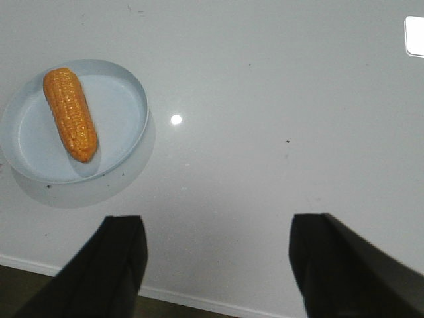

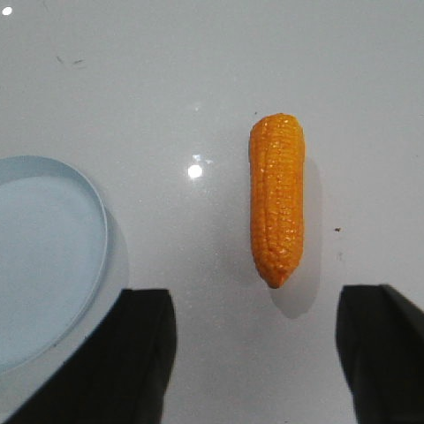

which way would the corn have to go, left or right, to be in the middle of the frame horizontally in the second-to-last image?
right
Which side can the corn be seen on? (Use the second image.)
right
